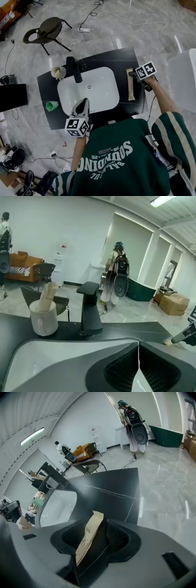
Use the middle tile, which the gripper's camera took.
Q1. Depth order question: does the point at (128, 248) come after the point at (80, 223) going away from the camera? (Y/N)
A1. Y.

Q2. Depth order question: does the point at (127, 318) come after the point at (158, 272) going away from the camera? (Y/N)
A2. N.

Q3. Depth order question: does the point at (112, 310) come after the point at (151, 270) going away from the camera? (Y/N)
A3. N.

Q4. Say the depth of the point at (63, 268). Measure in meters.
A4. Approximately 2.75 metres.

Q5. What's the distance between the point at (128, 248) and the point at (158, 272) (meters)?
A5. Approximately 1.65 metres.

